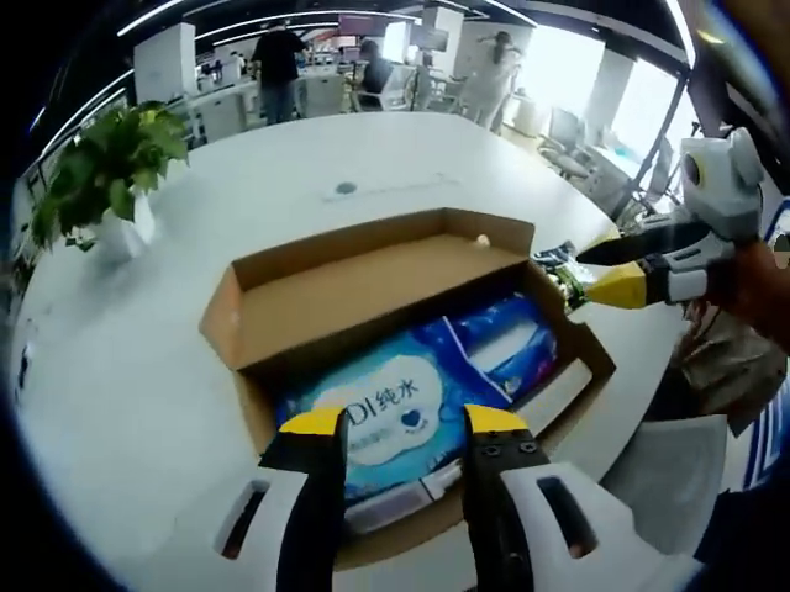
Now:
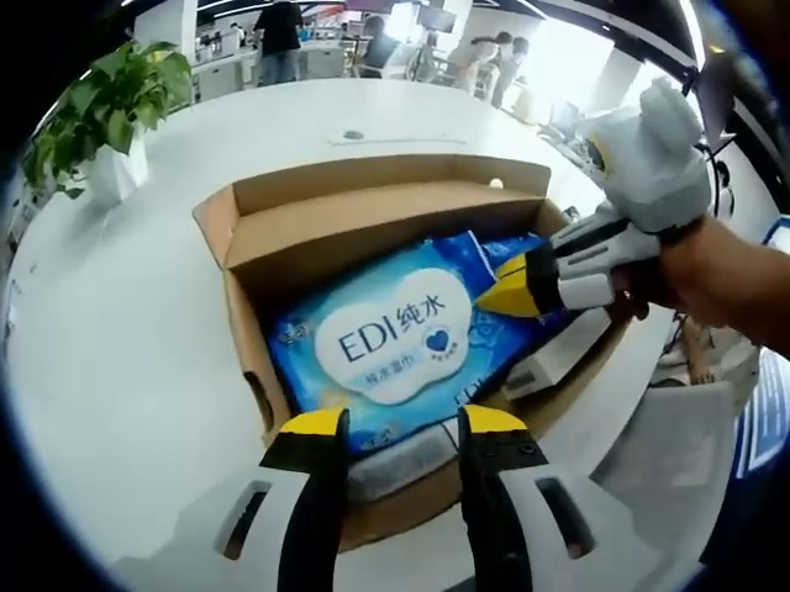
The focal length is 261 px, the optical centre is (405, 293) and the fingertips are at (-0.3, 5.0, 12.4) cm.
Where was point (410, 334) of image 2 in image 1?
[387, 412]
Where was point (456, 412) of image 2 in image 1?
[430, 470]
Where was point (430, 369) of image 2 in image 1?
[404, 440]
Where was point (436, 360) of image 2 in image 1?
[409, 433]
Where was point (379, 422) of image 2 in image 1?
[361, 478]
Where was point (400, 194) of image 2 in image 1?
[391, 263]
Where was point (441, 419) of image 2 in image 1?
[415, 478]
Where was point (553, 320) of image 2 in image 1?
[525, 386]
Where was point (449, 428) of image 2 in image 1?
[425, 481]
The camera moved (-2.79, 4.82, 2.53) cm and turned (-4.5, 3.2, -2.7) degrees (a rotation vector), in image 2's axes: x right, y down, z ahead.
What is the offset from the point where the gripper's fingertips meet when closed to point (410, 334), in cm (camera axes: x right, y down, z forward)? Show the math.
Match in image 1: (387, 412)
Lens distortion: too large to triangulate
Depth ≈ 17.0 cm
Right of the camera = (x - centre x) · depth / focal length = (410 - 405) · 17.0 / 261 = 0.3 cm
Down from the camera = (y - centre y) · depth / focal length = (334 - 293) · 17.0 / 261 = 2.7 cm
Offset = (right, down, depth) - fingertips = (0.3, 2.7, 17.0) - (-0.3, 5.0, 12.4) = (0.6, -2.3, 4.6) cm
Between the fingers? no
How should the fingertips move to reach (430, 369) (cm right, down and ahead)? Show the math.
Match in image 1: (404, 440)
Lens distortion: too large to triangulate
Depth ≈ 16.6 cm
Right of the camera ≈ 1.6 cm
Down from the camera ≈ 5.0 cm
Offset = (right, down, depth) - fingertips = (1.6, 5.0, 16.6) - (-0.3, 5.0, 12.4) = (1.9, 0.0, 4.2) cm
Between the fingers? no
